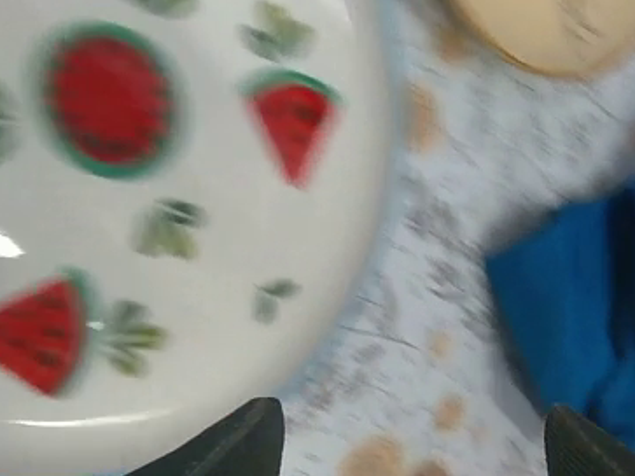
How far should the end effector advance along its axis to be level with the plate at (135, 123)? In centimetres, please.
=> Around 9.7 centimetres forward.
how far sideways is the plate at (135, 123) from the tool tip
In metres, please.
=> 0.083 metres left, roughly.
